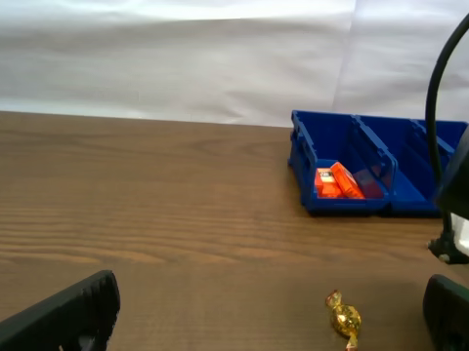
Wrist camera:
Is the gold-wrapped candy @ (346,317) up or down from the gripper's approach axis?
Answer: You'd move down.
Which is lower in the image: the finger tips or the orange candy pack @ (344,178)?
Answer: The finger tips are lower in the image.
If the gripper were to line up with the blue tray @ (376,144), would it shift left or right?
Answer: I'm going with right.
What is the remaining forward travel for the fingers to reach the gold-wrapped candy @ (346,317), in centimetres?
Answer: Approx. 12.0 cm.
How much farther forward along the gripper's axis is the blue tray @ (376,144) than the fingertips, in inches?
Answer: The blue tray @ (376,144) is 12.4 in ahead.
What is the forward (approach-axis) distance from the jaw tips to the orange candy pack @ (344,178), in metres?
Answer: Approx. 0.315 m.
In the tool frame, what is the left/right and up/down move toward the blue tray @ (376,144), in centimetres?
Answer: It's 12.2 cm right and 7.0 cm down.
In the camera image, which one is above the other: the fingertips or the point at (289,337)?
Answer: In the camera image, the fingertips are above the point at (289,337).
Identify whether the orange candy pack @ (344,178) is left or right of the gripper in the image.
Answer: I'm going with right.
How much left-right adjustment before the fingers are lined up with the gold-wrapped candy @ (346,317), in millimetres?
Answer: It's 62 mm right.
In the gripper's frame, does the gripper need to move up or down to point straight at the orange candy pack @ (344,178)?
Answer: Go down.
